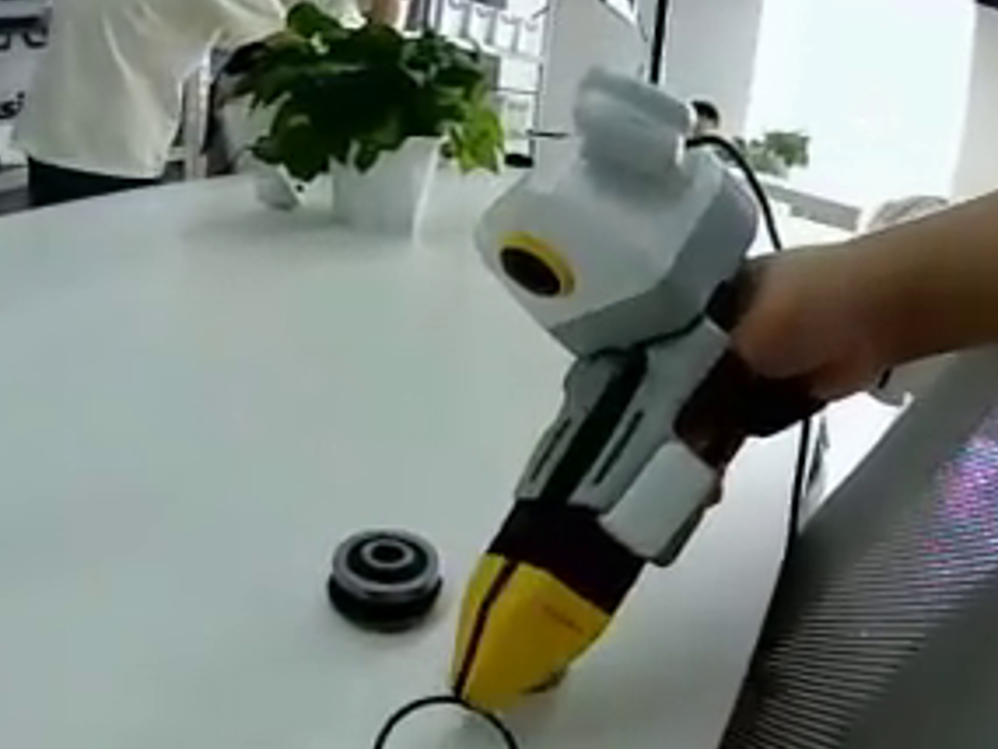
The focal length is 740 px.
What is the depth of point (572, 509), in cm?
21.8
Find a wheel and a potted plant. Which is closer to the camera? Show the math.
Wheel: at (390, 579), depth ≈ 27.3 cm
Potted plant: at (358, 99), depth ≈ 83.9 cm
Comparison: 27.3 < 83.9
Closer to the camera: wheel
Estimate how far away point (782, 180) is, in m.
4.13
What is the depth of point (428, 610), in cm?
28.1
